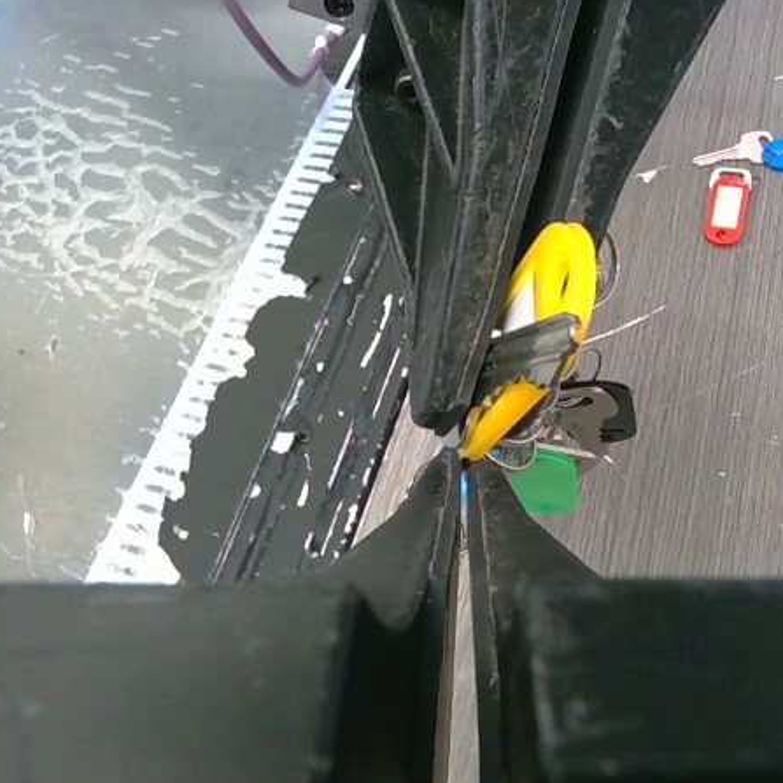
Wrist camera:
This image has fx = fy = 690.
Would packing the red-tagged key located at (731, 183) away shrink the tally of items right of the gripper in the camera's view?
yes
Would the NumPy slice img[:, img.shape[1] // 2:] include the red-tagged key located at (731, 183)?
yes
